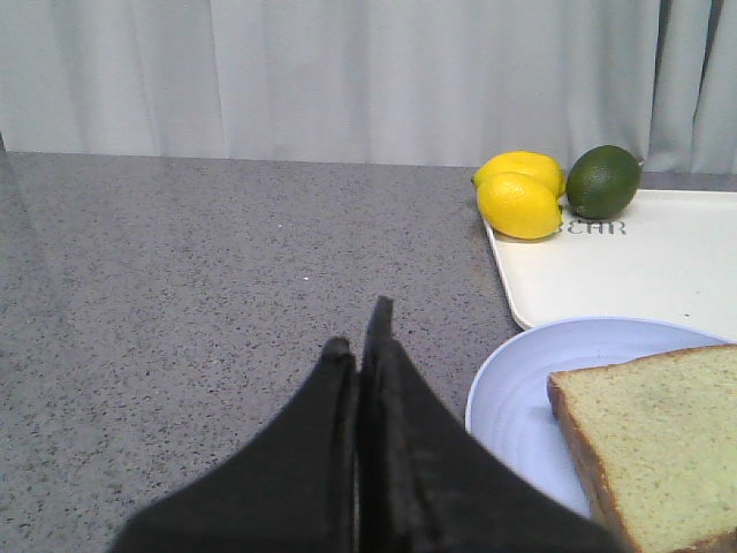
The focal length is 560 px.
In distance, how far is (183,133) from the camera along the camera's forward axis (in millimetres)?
711

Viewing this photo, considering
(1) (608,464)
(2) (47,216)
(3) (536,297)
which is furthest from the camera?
(2) (47,216)

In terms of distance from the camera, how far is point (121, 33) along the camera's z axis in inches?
25.78

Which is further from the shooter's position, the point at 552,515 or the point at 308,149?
the point at 308,149

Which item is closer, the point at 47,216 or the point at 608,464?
the point at 608,464

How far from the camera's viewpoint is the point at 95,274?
485 millimetres

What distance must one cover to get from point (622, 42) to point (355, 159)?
1.085 ft

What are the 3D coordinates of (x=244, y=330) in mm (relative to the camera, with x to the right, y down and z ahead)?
(-93, 59, 421)

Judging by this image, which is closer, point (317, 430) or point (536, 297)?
point (317, 430)

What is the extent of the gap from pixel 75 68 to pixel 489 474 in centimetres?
75.3

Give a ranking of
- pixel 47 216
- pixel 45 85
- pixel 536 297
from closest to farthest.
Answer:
pixel 536 297 → pixel 47 216 → pixel 45 85

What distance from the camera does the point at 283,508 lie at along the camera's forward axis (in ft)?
0.189

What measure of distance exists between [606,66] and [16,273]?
2.080ft

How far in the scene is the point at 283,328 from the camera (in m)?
0.422

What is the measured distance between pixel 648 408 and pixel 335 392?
0.841 feet

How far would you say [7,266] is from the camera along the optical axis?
49.7 centimetres

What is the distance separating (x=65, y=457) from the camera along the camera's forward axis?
319 mm

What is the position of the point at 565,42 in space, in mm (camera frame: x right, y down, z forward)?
(220, -233, 636)

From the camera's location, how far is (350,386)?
4.02 inches

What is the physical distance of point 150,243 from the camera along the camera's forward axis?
1.751ft

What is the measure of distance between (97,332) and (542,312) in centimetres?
33.7

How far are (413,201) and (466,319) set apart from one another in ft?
0.725

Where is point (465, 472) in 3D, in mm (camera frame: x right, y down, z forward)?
(12, 27, 68)
